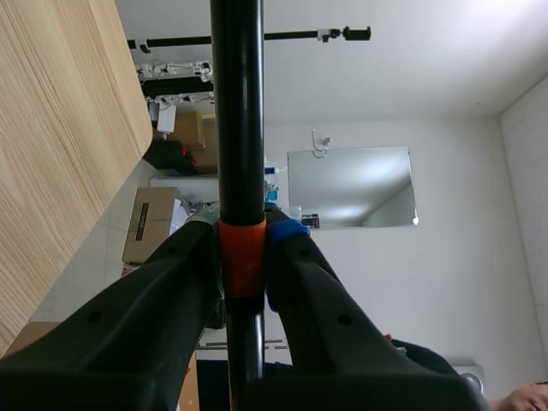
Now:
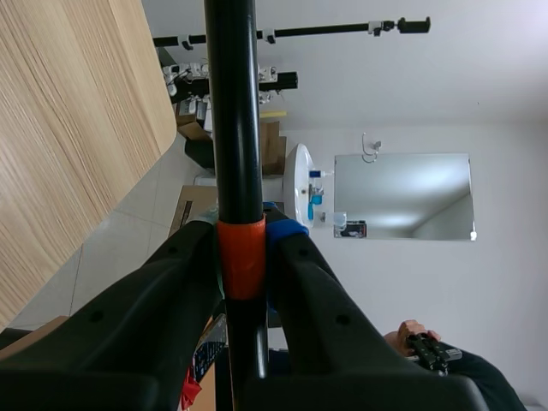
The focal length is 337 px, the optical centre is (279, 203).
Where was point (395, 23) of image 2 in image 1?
[340, 31]
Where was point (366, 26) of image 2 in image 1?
[316, 33]
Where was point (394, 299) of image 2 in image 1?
[349, 285]
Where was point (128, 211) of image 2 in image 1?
hidden
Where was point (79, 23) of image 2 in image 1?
[72, 38]
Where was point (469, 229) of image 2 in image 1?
[412, 216]
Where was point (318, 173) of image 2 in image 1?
[272, 169]
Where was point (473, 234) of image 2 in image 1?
[415, 220]
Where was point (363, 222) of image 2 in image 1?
[316, 215]
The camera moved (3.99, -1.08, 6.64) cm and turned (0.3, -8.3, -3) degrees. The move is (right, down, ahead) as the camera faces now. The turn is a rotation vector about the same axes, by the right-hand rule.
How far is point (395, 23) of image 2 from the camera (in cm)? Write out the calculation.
In image 1: (340, 31)
Lens distortion: small
Corrected for the turn = (340, 31) rotated by (-0.3, 8.3, 3) degrees = (401, 31)
Parallax in y = 31 - 23 = 8 px, too small to triangulate
Depth ≈ 84.6 cm
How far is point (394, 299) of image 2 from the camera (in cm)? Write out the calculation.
In image 1: (349, 285)
Lens distortion: small
Corrected for the turn = (349, 285) rotated by (-0.3, 8.3, 3) degrees = (397, 295)
Parallax in y = 295 - 299 = -4 px, too small to triangulate
Depth ≈ 224.1 cm
